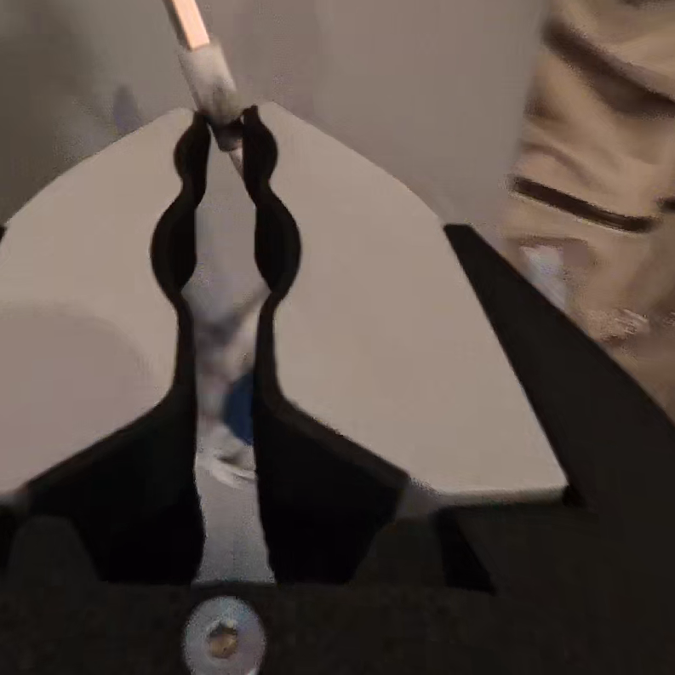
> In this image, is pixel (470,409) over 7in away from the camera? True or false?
false
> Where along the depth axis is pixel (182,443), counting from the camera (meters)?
0.078m
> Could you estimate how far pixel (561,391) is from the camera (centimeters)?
8.0cm
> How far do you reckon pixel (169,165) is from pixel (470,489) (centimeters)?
6.2cm
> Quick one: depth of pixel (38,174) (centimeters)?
15.5cm
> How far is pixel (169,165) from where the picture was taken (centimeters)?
10.1cm
